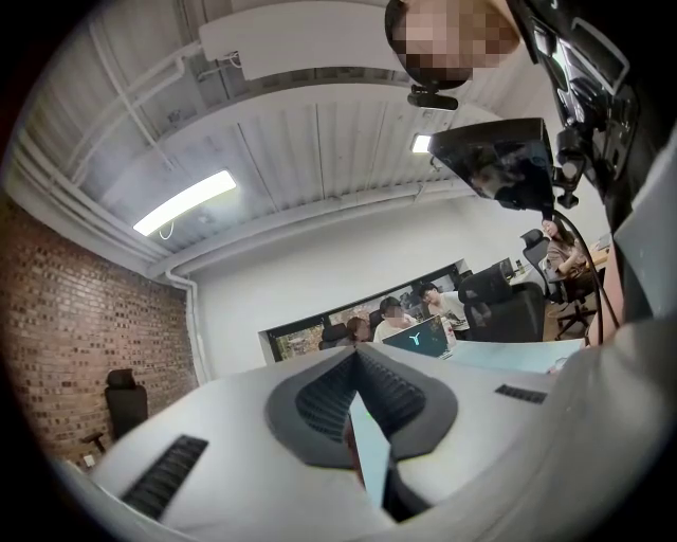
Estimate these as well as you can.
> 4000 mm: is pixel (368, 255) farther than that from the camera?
No
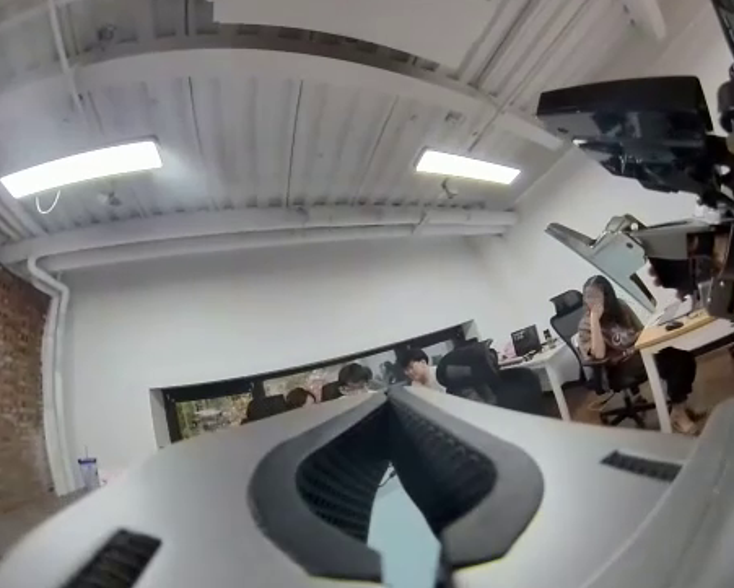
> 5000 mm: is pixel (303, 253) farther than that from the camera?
No
